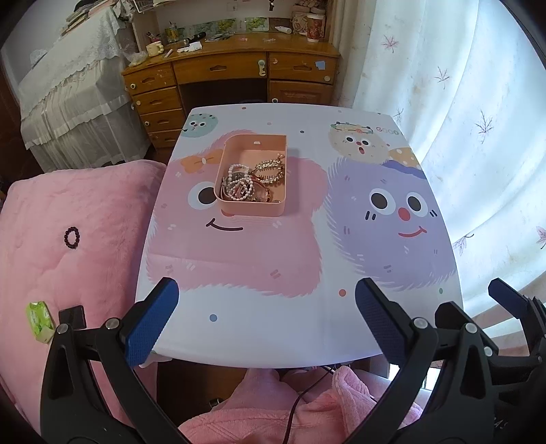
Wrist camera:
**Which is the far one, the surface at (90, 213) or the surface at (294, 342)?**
surface at (90, 213)

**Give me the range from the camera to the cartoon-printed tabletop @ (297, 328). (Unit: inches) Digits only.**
11.7

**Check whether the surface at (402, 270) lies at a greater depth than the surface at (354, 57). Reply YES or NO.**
NO

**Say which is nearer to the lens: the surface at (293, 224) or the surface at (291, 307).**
surface at (291, 307)

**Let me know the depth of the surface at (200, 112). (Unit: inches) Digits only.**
22.9

